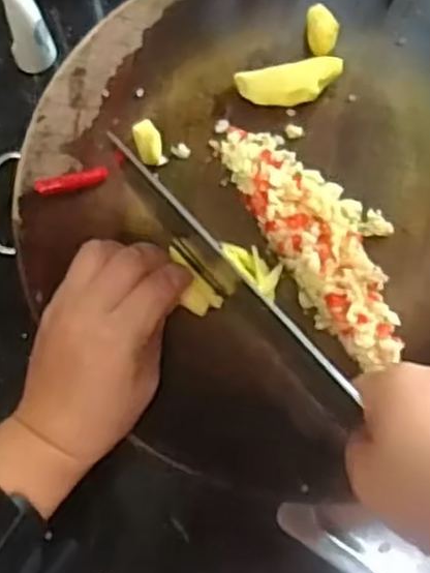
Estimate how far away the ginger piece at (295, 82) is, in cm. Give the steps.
Opposite edges: (236, 91), (343, 69)
Real size ≈ 7.3 cm
Size in the image = √((343 − 236)² + (91 − 69)²) = 109 px
Focal length ≈ 760 px
Distance from the camera = focal length × real size ÷ size in the image = 760 × 7.3 ÷ 109 = 50.9 cm
